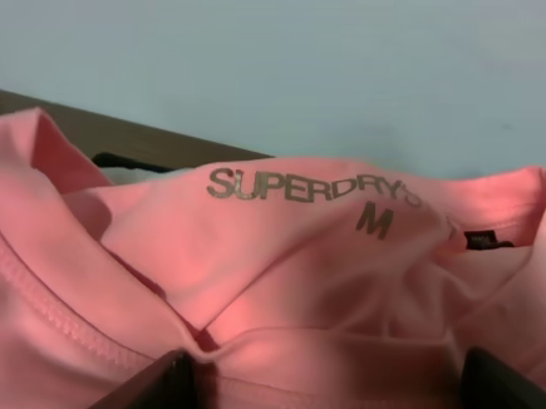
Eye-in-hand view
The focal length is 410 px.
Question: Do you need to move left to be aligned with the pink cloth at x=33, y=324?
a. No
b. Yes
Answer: b. Yes

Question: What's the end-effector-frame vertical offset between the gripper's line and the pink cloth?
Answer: Up 5 mm.

